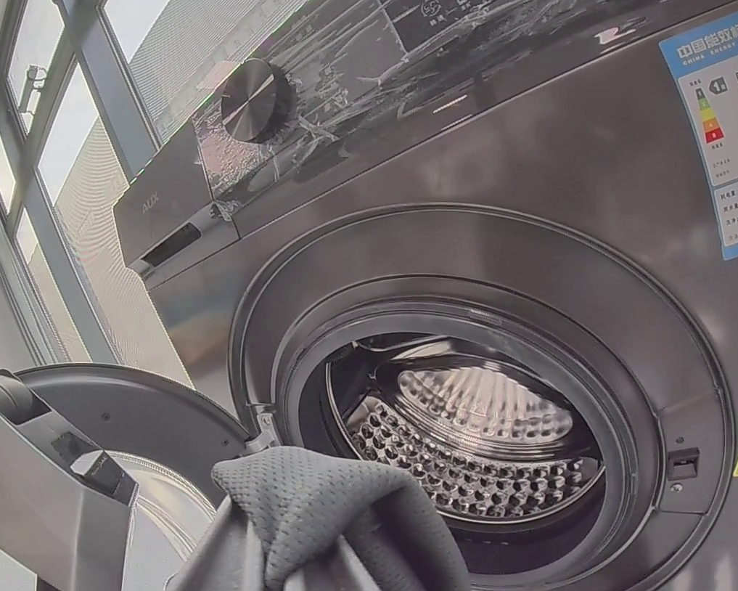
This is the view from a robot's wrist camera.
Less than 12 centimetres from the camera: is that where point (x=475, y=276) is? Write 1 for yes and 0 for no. 0
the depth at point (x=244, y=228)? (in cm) 30.0 centimetres
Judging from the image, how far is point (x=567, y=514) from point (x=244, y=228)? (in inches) 16.4 inches
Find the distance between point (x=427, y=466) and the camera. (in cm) 50.2 centimetres
